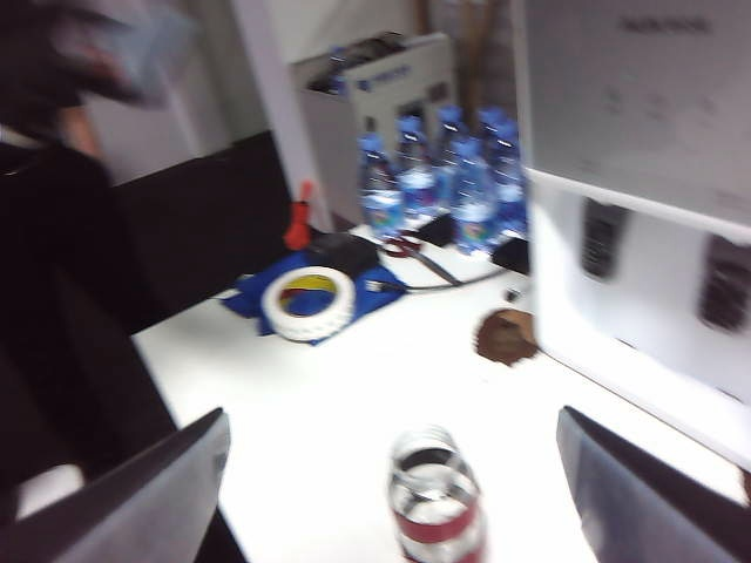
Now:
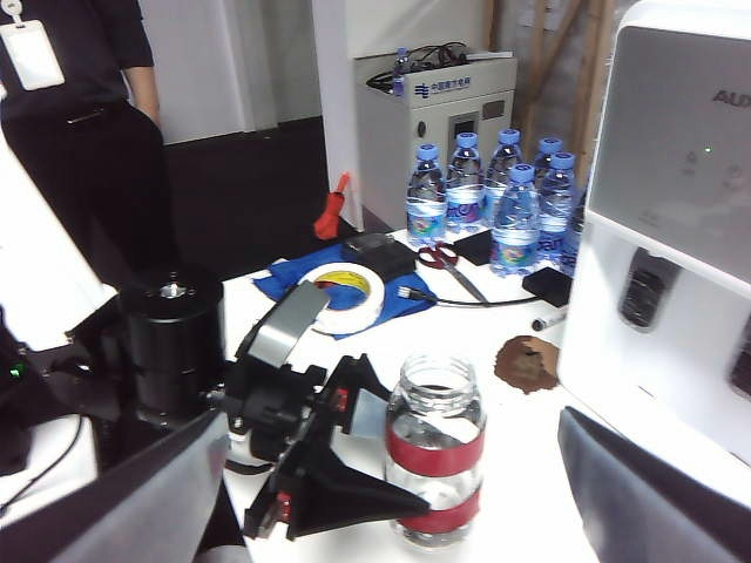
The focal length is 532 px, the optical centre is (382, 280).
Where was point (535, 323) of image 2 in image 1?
[508, 294]
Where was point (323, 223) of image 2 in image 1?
[292, 234]
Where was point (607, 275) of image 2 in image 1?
[561, 231]
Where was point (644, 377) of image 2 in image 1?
[619, 326]
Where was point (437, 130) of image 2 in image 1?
[384, 122]
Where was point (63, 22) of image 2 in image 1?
out of view
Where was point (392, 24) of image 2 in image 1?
[323, 24]
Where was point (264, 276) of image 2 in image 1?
[232, 294]
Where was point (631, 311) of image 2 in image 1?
[593, 264]
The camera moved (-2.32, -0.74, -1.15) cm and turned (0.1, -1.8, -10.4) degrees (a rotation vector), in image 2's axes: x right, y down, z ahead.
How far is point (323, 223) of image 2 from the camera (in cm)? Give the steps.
Match in image 1: (292, 234)
Lens distortion: small
With the camera's turn undone = (292, 234) rotated by (-0.1, 1.8, 10.4) degrees = (319, 221)
Parallax in x = 319 - 323 = -4 px, too small to triangulate
Depth by eye ≈ 260.9 cm
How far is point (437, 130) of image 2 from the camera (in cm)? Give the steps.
Match in image 1: (384, 122)
Lens distortion: small
With the camera's turn undone = (384, 122) rotated by (-0.1, 1.8, 10.4) degrees = (429, 127)
Parallax in x = 429 - 437 = -8 px, too small to triangulate
Depth by eye ≈ 216.9 cm
